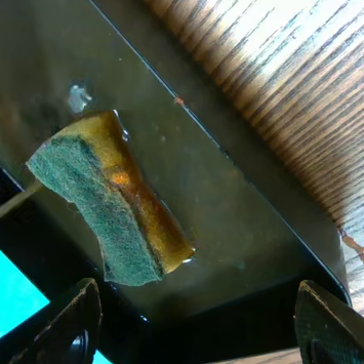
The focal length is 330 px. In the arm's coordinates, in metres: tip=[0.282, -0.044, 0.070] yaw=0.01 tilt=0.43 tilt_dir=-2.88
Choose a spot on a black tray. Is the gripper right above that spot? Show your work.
Black tray: pixel (271, 236)
Where the gripper would land: (264, 176)
Error right in the image ≈ 0.008 m
Error up in the image ≈ -0.032 m
Image right, in the arm's axes = (cos(yaw), sin(yaw)) = (cos(0.01), sin(0.01)) = (1.000, 0.010)
Image up, in the arm's axes = (-sin(yaw), cos(yaw)) = (-0.010, 1.000)
Move = error right * image right + error up * image up = 0.008 * (1.000, 0.010) + (-0.032) * (-0.010, 1.000) = (0.008, -0.032) m
Target = tip + move = (0.282, -0.044) + (0.008, -0.032) = (0.290, -0.076) m
Distance to move = sqrt(0.008^2 + (-0.032)^2) = 0.033 m
Lined up (within 0.02 m)? 0.033 >= 0.02, so no
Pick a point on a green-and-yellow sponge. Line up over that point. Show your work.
Green-and-yellow sponge: pixel (112, 201)
Where the gripper would land: (264, 176)
Error right in the image ≈ -0.069 m
Error up in the image ≈ -0.017 m
Image right, in the arm's axes = (cos(yaw), sin(yaw)) = (cos(0.01), sin(0.01)) = (1.000, 0.010)
Image up, in the arm's axes = (-sin(yaw), cos(yaw)) = (-0.010, 1.000)
Move = error right * image right + error up * image up = -0.069 * (1.000, 0.010) + (-0.017) * (-0.010, 1.000) = (-0.069, -0.018) m
Target = tip + move = (0.282, -0.044) + (-0.069, -0.018) = (0.213, -0.062) m
Distance to move = sqrt((-0.069)^2 + (-0.018)^2) = 0.071 m
Already lined up (within 0.02 m)? 0.071 >= 0.02, so no
